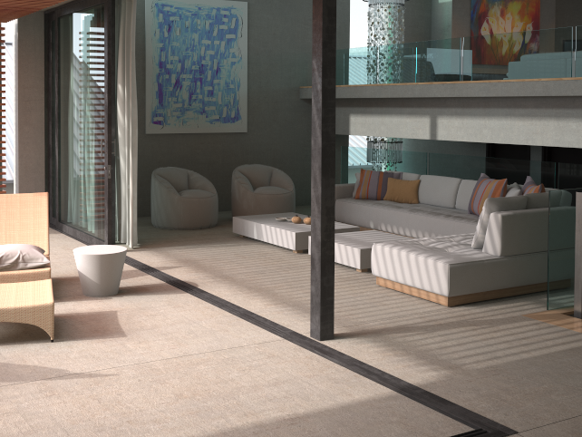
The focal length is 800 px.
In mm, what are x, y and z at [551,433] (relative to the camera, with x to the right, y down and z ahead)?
(1314, 1079, 4297)

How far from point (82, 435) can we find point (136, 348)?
146 cm

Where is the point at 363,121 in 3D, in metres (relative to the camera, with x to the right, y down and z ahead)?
(1.10, -1.47, 12.20)

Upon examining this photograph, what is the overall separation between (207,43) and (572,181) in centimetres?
558

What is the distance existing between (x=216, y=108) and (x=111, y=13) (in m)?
3.76

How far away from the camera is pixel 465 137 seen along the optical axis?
10.5 metres

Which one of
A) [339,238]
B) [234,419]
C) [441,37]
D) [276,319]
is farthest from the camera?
[441,37]

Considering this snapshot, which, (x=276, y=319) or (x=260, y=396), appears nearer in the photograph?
(x=260, y=396)

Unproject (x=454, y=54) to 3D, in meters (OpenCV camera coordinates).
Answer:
(2.12, -2.12, 10.37)

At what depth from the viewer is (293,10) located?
12.8 m

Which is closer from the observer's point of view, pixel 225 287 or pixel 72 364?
pixel 72 364

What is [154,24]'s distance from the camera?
1148cm

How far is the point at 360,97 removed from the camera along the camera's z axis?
1174cm

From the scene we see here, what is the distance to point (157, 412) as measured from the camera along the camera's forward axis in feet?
14.7

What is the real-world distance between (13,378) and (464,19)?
11306mm

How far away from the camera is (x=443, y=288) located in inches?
266

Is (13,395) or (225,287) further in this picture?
(225,287)

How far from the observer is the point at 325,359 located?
5.46m

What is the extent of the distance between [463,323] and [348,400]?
1.90 meters

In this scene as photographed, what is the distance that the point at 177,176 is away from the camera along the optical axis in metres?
11.1

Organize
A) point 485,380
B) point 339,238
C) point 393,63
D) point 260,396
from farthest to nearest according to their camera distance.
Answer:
point 393,63 → point 339,238 → point 485,380 → point 260,396

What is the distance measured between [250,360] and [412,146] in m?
8.98

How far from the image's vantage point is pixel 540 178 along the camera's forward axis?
1017 cm
